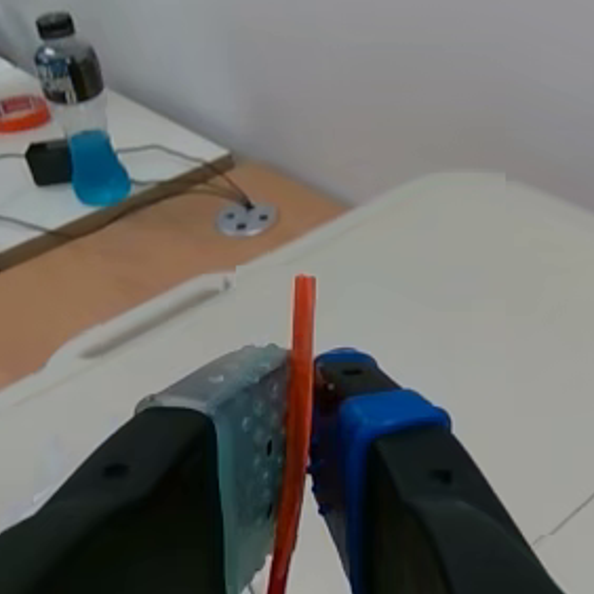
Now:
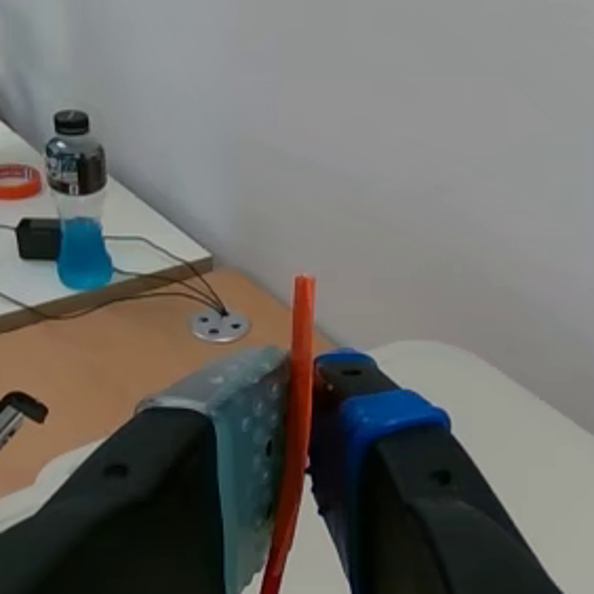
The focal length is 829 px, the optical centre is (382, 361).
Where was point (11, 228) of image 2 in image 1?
[21, 156]
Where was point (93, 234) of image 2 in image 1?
[102, 147]
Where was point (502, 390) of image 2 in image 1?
[543, 210]
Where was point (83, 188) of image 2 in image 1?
[80, 95]
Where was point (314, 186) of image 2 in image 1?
[319, 49]
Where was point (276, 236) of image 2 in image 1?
[291, 116]
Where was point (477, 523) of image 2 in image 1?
on the gripper
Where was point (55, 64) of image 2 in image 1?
out of view
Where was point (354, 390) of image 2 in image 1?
on the gripper
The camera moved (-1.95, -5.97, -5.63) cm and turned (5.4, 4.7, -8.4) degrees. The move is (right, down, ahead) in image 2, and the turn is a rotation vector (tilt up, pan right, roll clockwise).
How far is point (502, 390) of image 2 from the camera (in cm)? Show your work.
Match in image 1: (543, 210)
Lens distortion: small
Without the rotation = (543, 210) rotated by (-5.4, -4.7, 8.4) degrees = (486, 310)
Disparity in y = 310 - 390 = -80 px
Pixels from centre = 310 - 361 = -51 px
Depth = (focal length * move down - pixels from centre * move ahead) / disparity = (829 * (-5.97) - (-51) * (-5.63)) / (-80) = (-4949.13 - 287.13) / (-80) = -5236.26 / (-80) = 65.5 cm
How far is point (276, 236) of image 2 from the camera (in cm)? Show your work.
Match in image 1: (291, 116)
Lens distortion: small
Without the rotation = (291, 116) rotated by (-5.4, -4.7, 8.4) degrees = (255, 181)
Disparity in y = 181 - 236 = -55 px
Pixels from centre = 181 - 361 = -180 px
Depth = (focal length * move down - pixels from centre * move ahead) / disparity = (829 * (-5.97) - (-180) * (-5.63)) / (-55) = (-4949.13 - 1013.4) / (-55) = -5962.53 / (-55) = 108.4 cm
